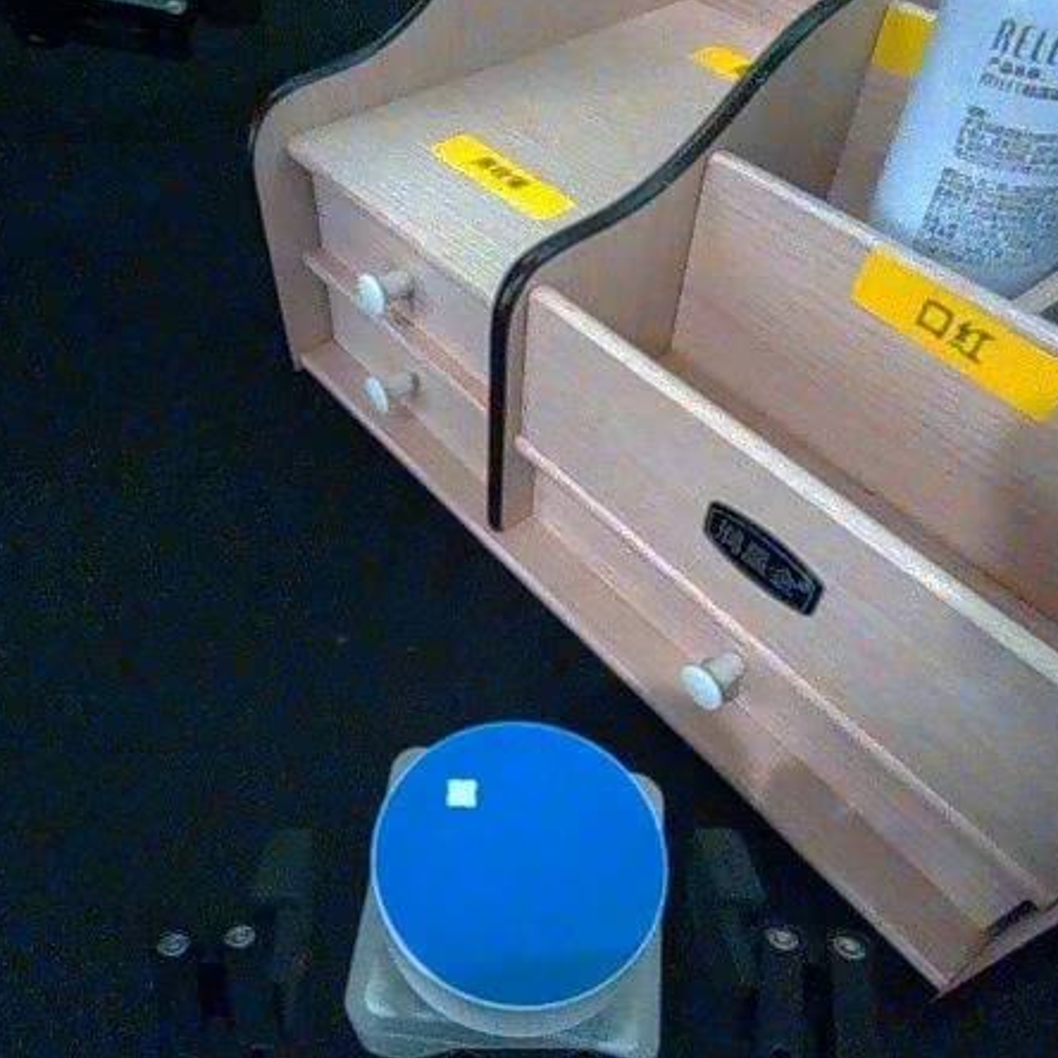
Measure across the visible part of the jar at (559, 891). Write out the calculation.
Actual size ≈ 5.3 cm
Edges: (367, 888), (667, 893)
Size in pixels = √((667 - 367)² + (893 - 888)²) = 300 px
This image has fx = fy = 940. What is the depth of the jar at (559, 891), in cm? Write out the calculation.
Distance from the camera = focal length · actual size / size in pixels = 940 · 5.3 / 300 = 16.6 cm
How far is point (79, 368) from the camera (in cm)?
34.1
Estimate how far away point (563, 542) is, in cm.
27.8
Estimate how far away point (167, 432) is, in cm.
32.0
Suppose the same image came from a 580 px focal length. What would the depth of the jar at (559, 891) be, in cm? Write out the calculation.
Distance from the camera = focal length · actual size / size in pixels = 580 · 5.3 / 300 = 10.2 cm
